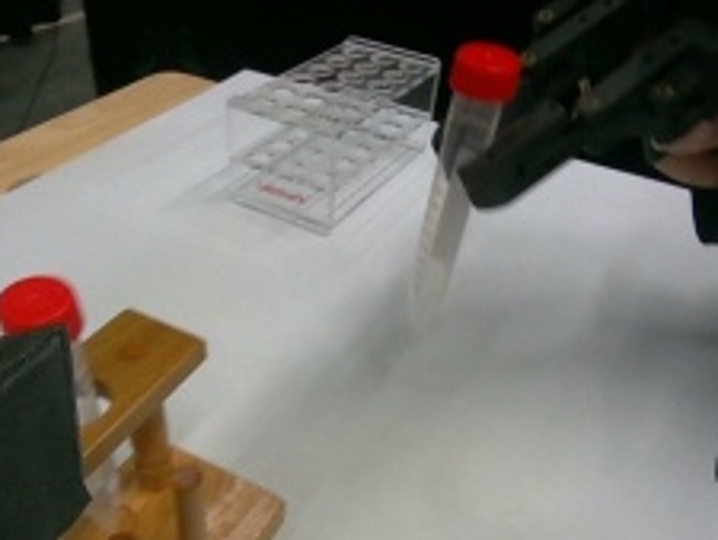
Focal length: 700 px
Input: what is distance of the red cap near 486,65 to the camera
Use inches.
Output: 8.5 inches
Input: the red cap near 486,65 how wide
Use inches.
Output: 0.8 inches
